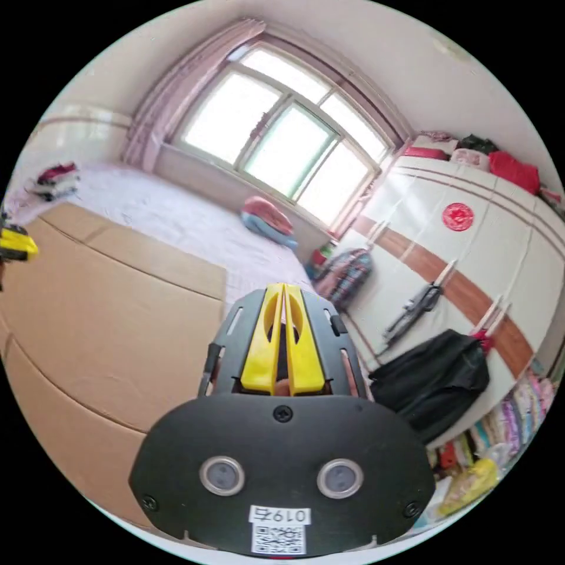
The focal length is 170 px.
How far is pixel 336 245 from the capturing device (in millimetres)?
2218

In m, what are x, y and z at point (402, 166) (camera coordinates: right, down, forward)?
(1.581, -1.590, 1.543)

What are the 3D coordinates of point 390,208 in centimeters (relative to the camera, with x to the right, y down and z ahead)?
(124.4, -90.1, 159.4)

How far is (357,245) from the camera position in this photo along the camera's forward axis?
186.3cm

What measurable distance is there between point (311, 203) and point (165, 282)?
2239 millimetres

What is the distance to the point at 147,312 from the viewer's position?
34.4cm

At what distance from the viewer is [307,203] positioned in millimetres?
2189

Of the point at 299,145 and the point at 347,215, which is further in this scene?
the point at 347,215

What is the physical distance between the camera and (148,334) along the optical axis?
0.304 metres

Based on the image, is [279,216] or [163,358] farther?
[279,216]

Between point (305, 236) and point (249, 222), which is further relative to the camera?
point (305, 236)

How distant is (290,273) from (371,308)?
84.2 centimetres

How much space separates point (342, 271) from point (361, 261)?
0.265 meters

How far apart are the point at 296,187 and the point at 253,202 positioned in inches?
34.16

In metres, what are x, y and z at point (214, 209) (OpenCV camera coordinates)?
(-0.653, -0.707, 1.381)

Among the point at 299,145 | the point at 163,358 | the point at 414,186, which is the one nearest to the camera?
the point at 163,358

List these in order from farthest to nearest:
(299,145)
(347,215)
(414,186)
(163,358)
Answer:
1. (347,215)
2. (299,145)
3. (414,186)
4. (163,358)

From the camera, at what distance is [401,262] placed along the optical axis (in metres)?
1.302

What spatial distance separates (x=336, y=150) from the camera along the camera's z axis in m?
1.800

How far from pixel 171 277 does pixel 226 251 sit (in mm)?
432

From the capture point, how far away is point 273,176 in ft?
6.286

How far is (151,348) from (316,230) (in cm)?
225.0

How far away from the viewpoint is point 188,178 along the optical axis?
4.988 ft
